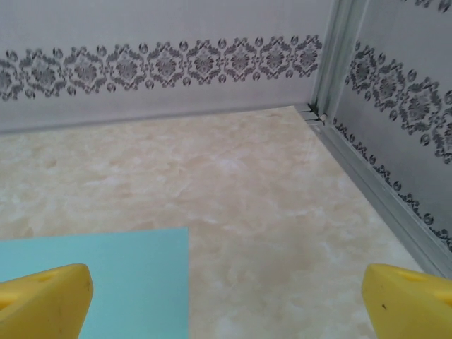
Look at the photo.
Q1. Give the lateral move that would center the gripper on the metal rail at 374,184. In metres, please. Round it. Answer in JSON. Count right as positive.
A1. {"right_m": 0.19}

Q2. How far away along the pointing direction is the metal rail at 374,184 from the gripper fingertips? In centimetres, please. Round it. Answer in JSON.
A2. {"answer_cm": 25}

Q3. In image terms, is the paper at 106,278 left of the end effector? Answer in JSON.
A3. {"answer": true}

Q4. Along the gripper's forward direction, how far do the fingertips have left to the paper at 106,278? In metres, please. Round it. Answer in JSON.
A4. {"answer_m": 0.11}

